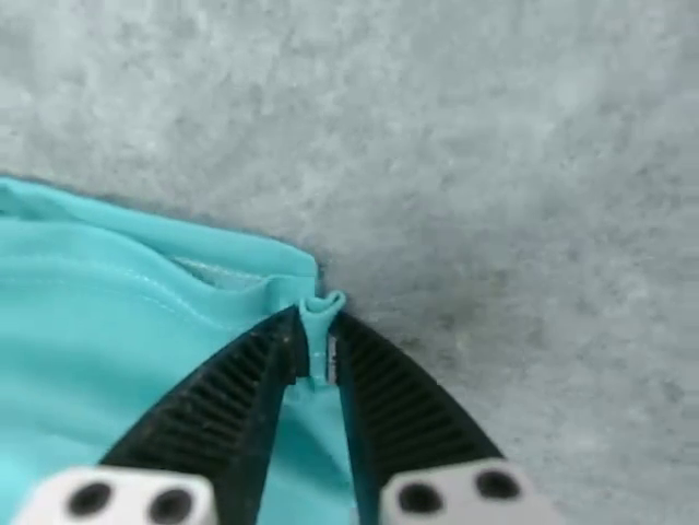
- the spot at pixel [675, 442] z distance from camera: 0.14 m
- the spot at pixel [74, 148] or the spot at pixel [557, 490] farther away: the spot at pixel [557, 490]
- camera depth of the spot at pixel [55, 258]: 0.12 m
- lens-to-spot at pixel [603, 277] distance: 0.12 m
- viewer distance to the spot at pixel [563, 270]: 0.12 m
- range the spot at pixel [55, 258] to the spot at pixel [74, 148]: 0.03 m
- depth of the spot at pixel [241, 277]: 0.12 m
